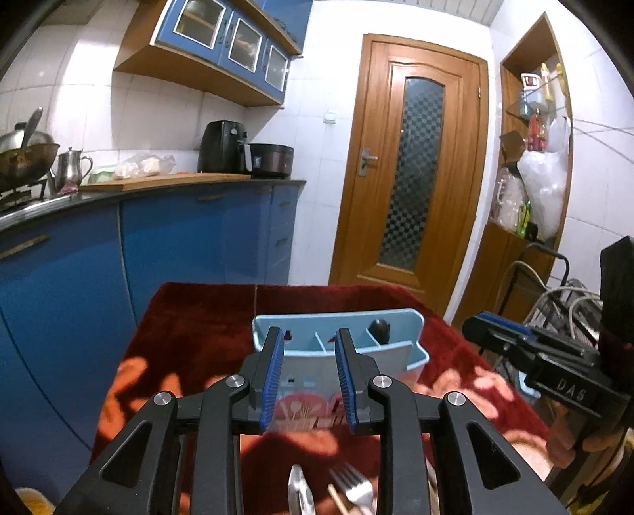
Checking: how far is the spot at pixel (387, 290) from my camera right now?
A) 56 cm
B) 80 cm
A) 56 cm
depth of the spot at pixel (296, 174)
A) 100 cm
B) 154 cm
B) 154 cm
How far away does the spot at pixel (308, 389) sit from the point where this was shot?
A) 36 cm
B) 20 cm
B) 20 cm
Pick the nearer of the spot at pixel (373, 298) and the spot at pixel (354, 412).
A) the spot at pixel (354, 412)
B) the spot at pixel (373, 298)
A) the spot at pixel (354, 412)
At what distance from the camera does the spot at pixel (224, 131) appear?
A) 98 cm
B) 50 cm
A) 98 cm
